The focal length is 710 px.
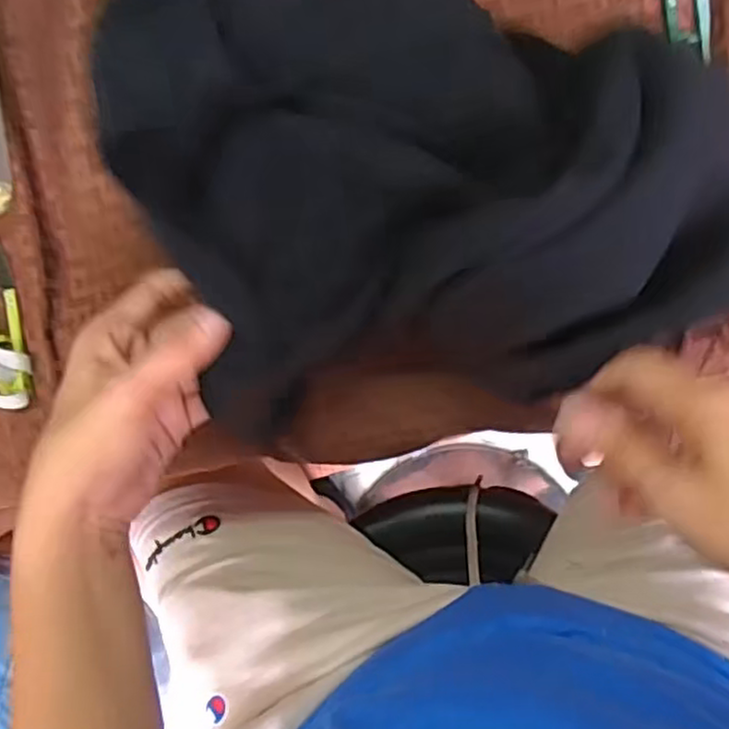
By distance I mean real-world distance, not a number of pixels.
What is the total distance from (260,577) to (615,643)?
0.257 metres

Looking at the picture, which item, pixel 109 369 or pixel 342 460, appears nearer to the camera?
pixel 109 369

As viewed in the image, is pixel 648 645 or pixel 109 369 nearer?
pixel 109 369

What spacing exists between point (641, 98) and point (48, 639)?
0.359 m

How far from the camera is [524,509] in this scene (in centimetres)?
57.9

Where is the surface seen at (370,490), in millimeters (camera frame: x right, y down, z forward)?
(10, 200, 1068)

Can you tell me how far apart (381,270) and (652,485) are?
15.9 centimetres

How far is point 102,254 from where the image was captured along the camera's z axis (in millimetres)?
469

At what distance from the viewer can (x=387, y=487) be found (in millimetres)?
1071

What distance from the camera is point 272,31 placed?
34.6 cm

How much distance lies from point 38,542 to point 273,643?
23.6cm

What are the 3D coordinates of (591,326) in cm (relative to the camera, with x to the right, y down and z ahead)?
(10.4, -1.5, 33.0)

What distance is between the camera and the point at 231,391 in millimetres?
353

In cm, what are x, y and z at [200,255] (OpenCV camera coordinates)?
(-7.4, -4.6, 33.3)

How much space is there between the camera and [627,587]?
478 millimetres

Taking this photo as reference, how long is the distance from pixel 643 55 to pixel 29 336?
36.4 cm

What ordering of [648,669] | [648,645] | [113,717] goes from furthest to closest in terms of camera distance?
[648,645] → [648,669] → [113,717]

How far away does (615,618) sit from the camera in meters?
0.455

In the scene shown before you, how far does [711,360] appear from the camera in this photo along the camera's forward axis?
0.416 metres

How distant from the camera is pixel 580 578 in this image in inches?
19.66

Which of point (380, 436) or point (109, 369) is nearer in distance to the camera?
point (109, 369)

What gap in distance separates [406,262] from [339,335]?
0.048m

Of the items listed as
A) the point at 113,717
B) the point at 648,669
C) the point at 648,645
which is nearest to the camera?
the point at 113,717
